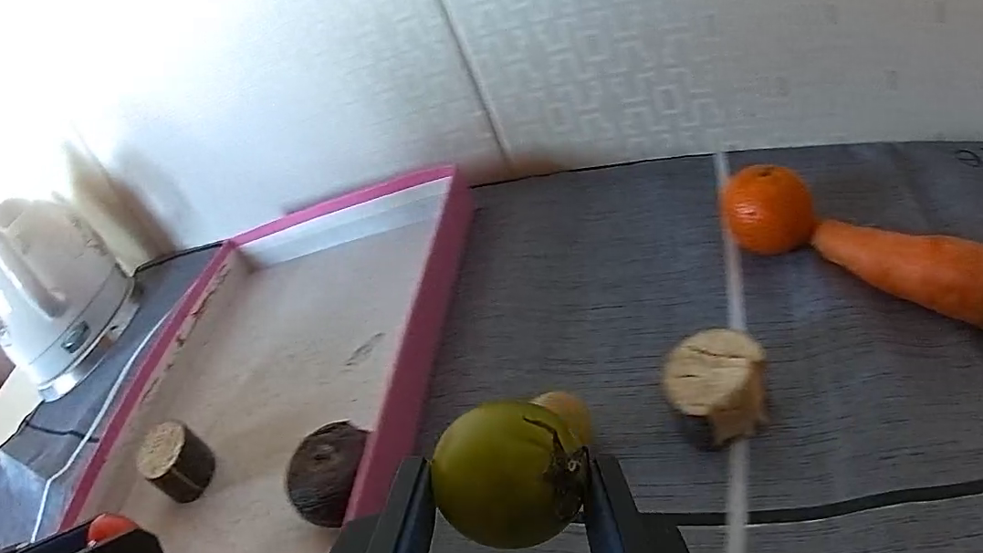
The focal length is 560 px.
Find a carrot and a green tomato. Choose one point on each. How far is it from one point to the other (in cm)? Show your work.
Carrot: at (964, 280), depth ≈ 14.5 cm
Green tomato: at (507, 469), depth ≈ 10.5 cm
Offset across the image ≈ 16.1 cm
Depth offset = 14.5 - 10.5 = 4.0 cm
Total distance = sqrt(offset across the image^2 + depth offset^2) = sqrt(16.1^2 + 4.0^2) = 16.6 cm
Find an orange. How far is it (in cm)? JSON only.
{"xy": [766, 206], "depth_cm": 20.0}
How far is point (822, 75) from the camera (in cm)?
23.3
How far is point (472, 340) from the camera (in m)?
0.24
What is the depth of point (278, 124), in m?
0.34
